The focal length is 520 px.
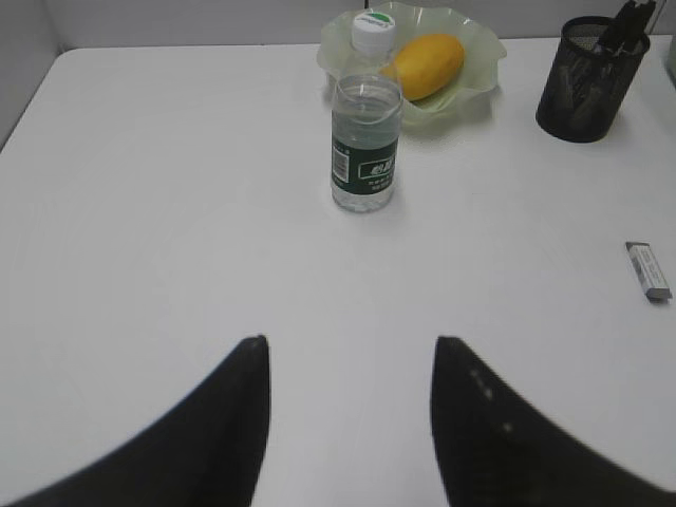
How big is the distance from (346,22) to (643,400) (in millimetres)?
494

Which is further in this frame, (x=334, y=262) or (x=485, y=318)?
(x=334, y=262)

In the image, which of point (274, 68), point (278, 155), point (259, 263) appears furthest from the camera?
point (274, 68)

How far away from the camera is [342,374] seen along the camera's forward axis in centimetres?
37.4

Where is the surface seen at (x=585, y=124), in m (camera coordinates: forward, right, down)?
(0.539, 0.255, -0.114)

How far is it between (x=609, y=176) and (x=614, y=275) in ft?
0.42

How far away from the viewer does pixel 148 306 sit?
0.41m

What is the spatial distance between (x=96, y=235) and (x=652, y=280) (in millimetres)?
470

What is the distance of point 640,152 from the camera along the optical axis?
0.55 m

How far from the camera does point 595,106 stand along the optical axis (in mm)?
523

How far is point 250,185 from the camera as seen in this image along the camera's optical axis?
50.7 centimetres

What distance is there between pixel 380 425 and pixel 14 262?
1.082 ft

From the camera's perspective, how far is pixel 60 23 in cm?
65.6

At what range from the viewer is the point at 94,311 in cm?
40.8

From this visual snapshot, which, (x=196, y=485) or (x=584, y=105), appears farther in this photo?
(x=584, y=105)

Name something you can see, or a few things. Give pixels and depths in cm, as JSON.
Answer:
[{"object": "eraser", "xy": [646, 270], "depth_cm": 43.1}, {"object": "bottle", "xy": [367, 138], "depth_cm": 42.1}]

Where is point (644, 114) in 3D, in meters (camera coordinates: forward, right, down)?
(0.590, 0.345, -0.135)

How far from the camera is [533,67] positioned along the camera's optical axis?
0.66 metres
